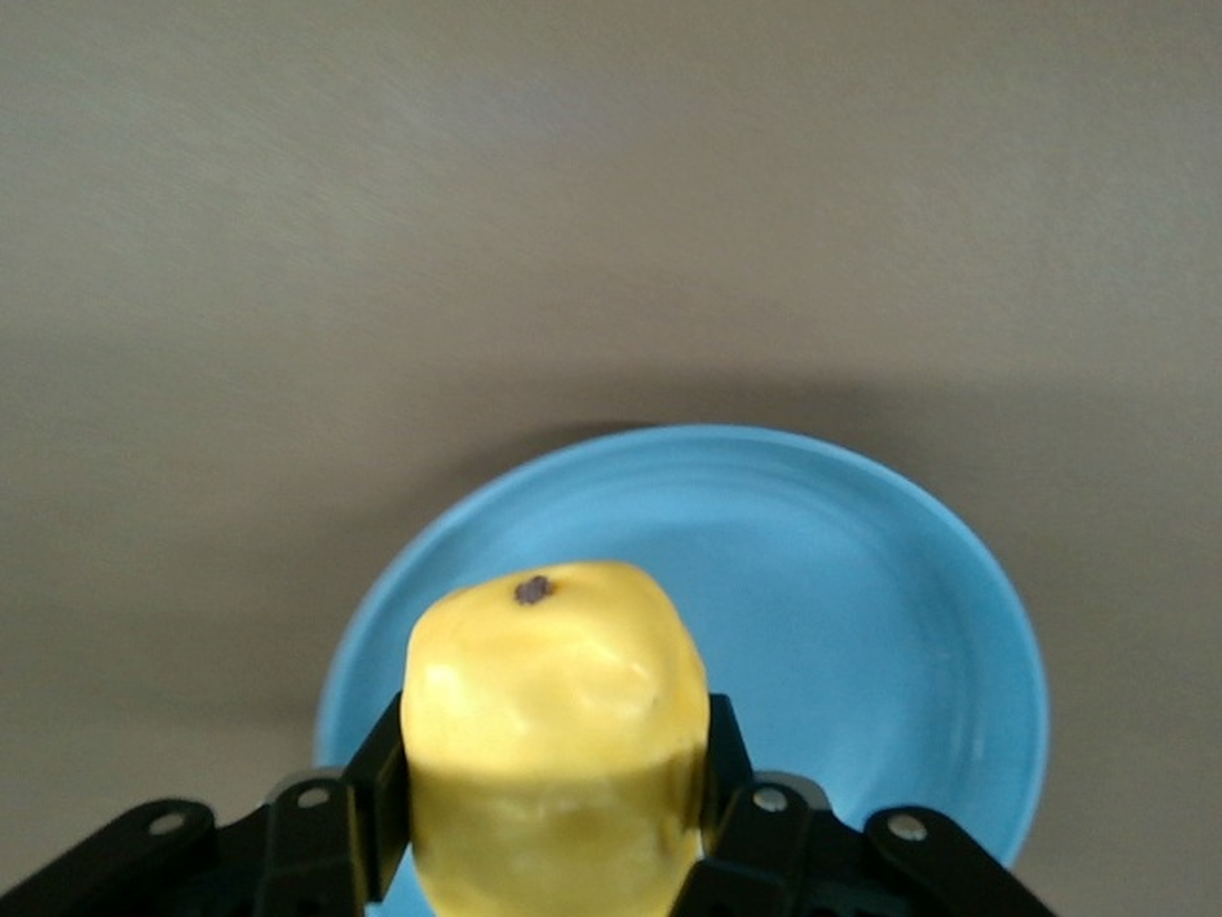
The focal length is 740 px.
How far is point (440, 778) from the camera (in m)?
0.126
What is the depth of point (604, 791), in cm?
12.3
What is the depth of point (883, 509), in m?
0.196
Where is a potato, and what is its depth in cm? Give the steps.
Pixel: (554, 736)
Edge pixels: (403, 739), (707, 739)
Span in pixels = 707 - 403 = 304 px
True span: about 5.4 cm
Depth = focal length * true span / span in pixels = 740 * 5.4 / 304 = 13.1 cm
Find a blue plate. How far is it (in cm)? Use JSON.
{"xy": [860, 631], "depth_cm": 21.0}
